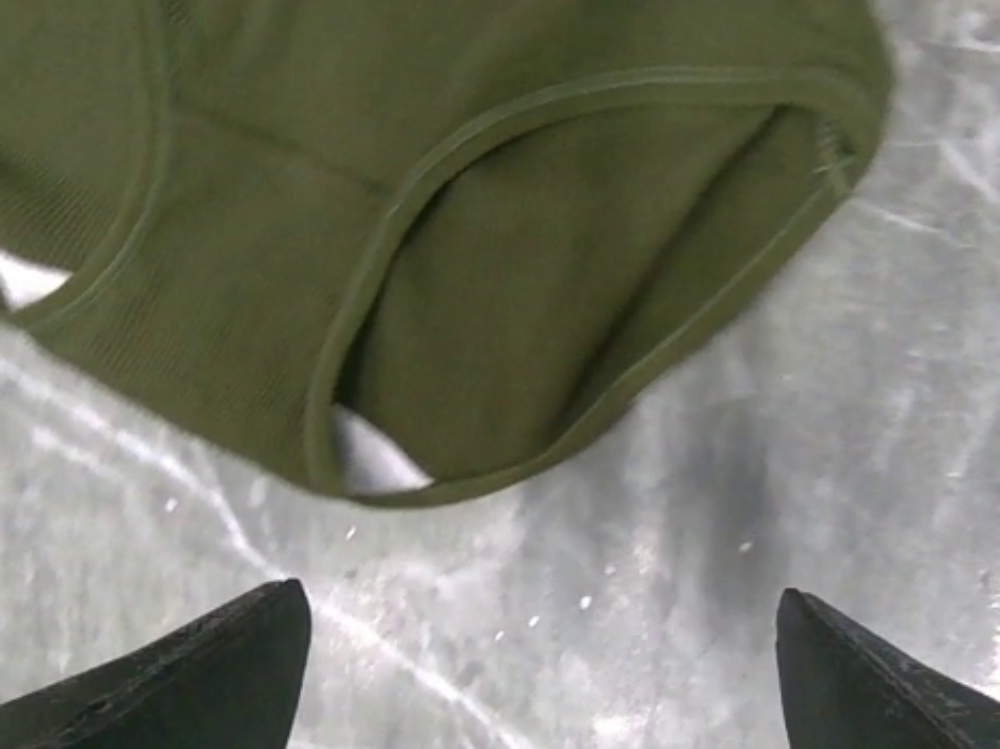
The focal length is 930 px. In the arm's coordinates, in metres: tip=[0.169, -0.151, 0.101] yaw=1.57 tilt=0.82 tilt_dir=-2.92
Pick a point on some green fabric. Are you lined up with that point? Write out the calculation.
Green fabric: at (417, 202)
Going straight down, the gripper lands at: (637, 534)
Error right in the picture ≈ -0.057 m
Error up in the picture ≈ 0.084 m
Picture right, in the arm's axes = (cos(yaw), sin(yaw)) = (cos(1.57), sin(1.57)) = (0.001, 1.000)
Picture up, in the arm's axes = (-sin(yaw), cos(yaw)) = (-1.000, 0.001)
Move = error right * picture right + error up * picture up = -0.057 * (0.001, 1.000) + 0.084 * (-1.000, 0.001) = (-0.084, -0.057) m
New position = tip + move = (0.169, -0.151) + (-0.084, -0.057) = (0.085, -0.208) m
Length of the move = sqrt((-0.084)^2 + (-0.057)^2) = 0.102 m
Lined up (within 0.02 m)? 0.102 >= 0.02, so no
